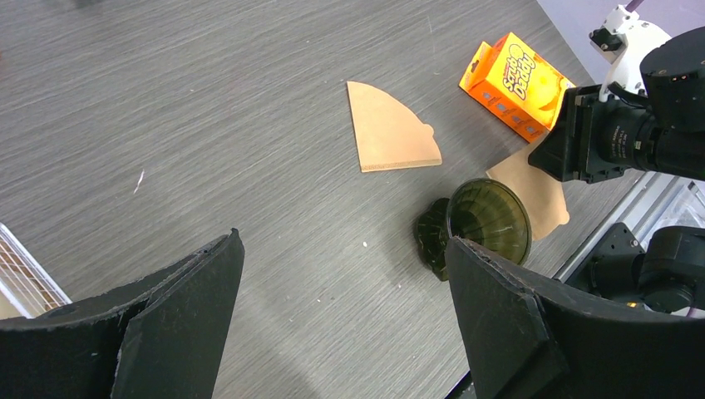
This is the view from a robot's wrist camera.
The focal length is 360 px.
To move the dark green dripper away from the middle of the image, do I slide it right or left?
right

For someone being photographed and looking back at this camera, is the dark green dripper on their right or left?
left

